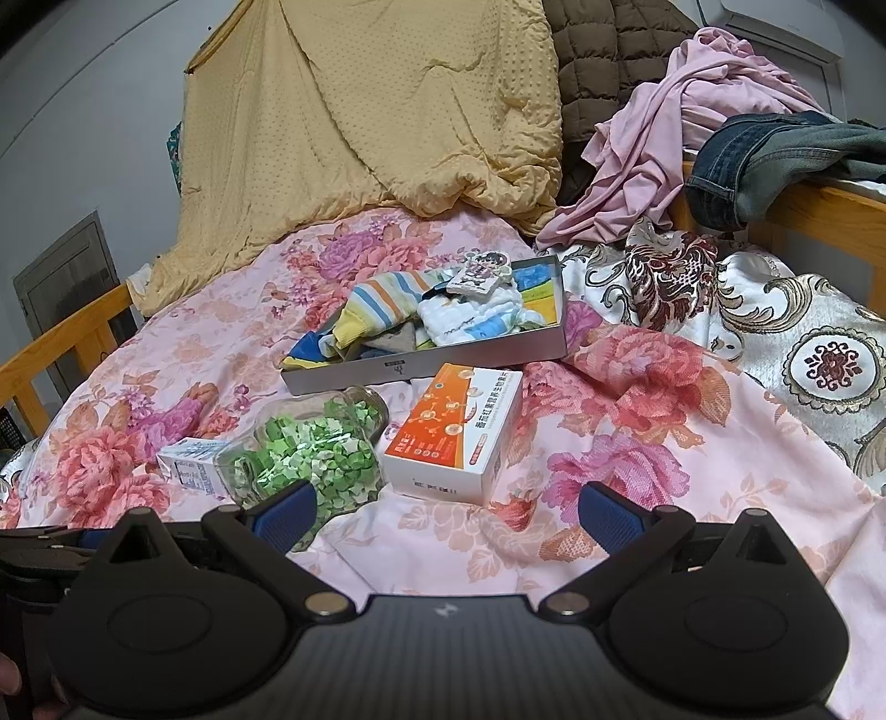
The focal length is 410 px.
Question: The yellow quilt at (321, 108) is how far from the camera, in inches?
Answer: 35.8 in

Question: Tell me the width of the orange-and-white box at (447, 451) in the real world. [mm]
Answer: 84 mm

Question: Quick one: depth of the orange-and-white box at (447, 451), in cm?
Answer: 29.5 cm

